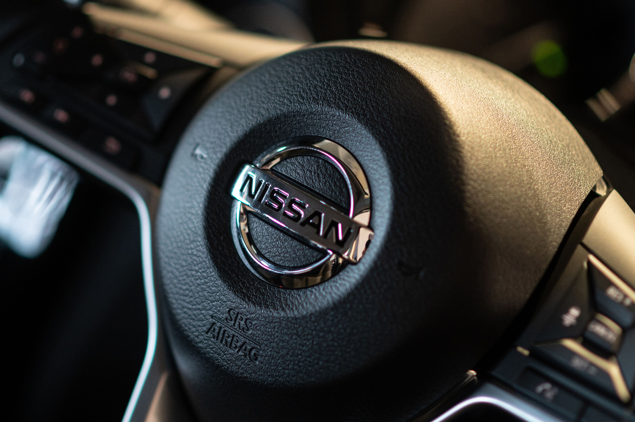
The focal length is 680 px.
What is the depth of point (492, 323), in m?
0.246
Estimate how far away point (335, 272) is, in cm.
25.3
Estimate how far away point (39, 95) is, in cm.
33.4
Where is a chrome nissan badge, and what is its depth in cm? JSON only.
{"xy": [302, 214], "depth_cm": 25.9}
